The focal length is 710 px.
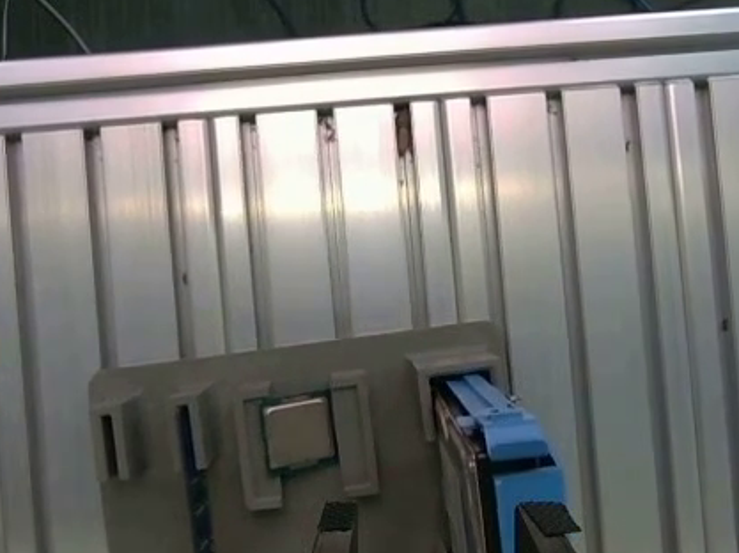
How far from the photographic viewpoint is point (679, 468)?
36.2cm

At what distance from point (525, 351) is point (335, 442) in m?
0.11

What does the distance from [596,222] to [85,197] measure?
10.40 inches

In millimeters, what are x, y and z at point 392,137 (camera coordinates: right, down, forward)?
(12, -72, 364)

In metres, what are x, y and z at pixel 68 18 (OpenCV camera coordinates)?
(-0.513, -0.440, 1.201)

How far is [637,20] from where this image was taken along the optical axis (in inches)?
14.28

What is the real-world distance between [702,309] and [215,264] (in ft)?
0.84

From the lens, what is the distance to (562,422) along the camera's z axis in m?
0.36

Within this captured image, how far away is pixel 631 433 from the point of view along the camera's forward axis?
1.190ft

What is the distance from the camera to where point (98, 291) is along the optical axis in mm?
365

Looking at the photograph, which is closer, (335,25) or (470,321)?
(470,321)

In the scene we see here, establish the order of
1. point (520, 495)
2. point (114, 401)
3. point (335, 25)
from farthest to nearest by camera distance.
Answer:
point (335, 25), point (114, 401), point (520, 495)

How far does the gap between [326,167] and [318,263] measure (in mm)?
51

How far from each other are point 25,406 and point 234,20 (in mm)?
977

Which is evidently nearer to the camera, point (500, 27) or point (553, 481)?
point (553, 481)

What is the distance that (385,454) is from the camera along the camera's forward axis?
35.2cm

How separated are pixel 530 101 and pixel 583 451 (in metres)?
0.18

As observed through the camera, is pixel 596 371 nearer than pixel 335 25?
Yes

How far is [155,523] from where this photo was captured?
353mm

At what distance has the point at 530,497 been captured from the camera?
0.654 feet

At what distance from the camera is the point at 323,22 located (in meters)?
1.20

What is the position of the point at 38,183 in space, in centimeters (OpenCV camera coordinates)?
(-16.9, -4.8, 36.3)

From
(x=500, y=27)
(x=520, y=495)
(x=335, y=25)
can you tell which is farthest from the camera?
(x=335, y=25)
